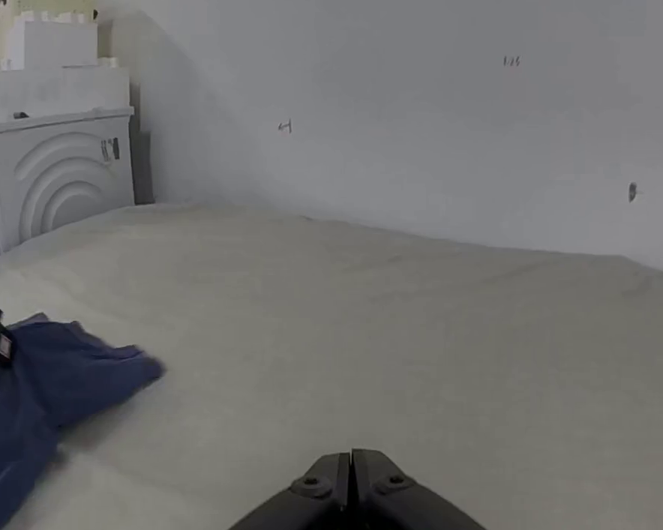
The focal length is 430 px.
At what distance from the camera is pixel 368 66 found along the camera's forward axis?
3.516 feet

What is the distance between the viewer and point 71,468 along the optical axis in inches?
12.67

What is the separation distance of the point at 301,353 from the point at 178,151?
1.194 meters

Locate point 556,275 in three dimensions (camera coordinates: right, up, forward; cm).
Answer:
(45.2, -2.0, 78.3)

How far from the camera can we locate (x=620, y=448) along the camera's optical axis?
0.335m

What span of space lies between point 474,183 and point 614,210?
0.368 m

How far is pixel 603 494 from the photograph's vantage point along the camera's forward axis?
0.288 m

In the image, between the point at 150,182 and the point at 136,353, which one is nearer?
the point at 136,353

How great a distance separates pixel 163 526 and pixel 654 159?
1.149 m

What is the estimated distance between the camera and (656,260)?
86.7 cm

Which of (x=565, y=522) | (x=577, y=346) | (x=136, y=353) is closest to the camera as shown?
(x=565, y=522)

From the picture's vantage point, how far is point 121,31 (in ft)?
4.738

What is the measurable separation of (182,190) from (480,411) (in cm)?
136.9

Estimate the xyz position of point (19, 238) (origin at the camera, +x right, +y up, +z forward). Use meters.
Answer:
(-0.923, 0.080, 1.047)

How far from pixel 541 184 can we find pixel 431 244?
12.71 inches

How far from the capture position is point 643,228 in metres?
0.867

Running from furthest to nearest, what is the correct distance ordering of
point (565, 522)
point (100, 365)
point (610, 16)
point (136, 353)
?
point (610, 16) → point (136, 353) → point (100, 365) → point (565, 522)

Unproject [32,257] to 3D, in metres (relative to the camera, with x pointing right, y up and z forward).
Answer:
(-0.710, 0.020, 0.858)

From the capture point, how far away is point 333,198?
1234mm

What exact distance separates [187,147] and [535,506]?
1.471 m

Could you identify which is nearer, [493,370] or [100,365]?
[100,365]

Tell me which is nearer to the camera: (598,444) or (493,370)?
(598,444)

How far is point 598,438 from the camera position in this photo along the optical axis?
13.96 inches
